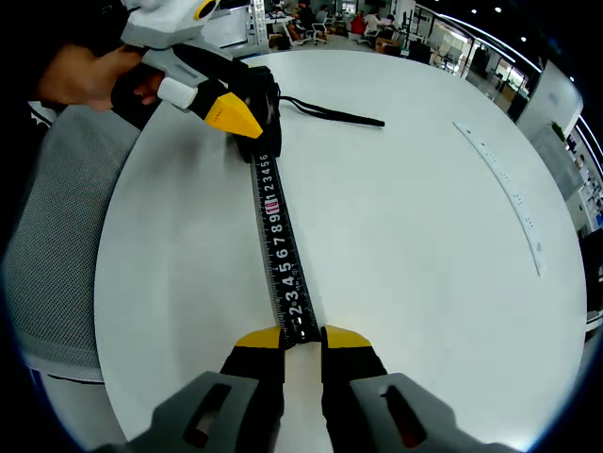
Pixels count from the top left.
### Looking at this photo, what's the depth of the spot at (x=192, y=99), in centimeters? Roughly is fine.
11 cm

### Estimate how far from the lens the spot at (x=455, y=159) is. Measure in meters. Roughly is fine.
0.20 m

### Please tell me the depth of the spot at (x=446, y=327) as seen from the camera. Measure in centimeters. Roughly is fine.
12 cm

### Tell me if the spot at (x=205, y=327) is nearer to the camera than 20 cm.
yes

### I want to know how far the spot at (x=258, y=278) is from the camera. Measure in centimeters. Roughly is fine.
14 cm

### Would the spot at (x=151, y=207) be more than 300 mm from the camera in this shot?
no

